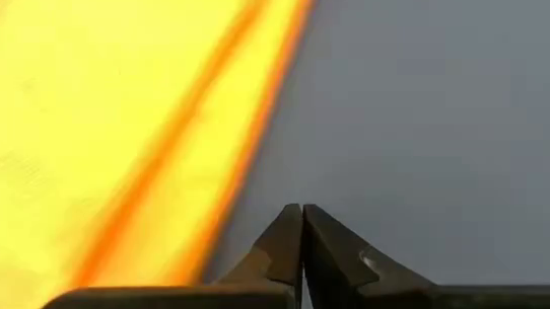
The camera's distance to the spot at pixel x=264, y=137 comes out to 13.4 centimeters.
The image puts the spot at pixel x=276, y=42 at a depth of 14.0 centimeters.
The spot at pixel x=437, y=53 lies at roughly 13.8 centimeters from the camera.
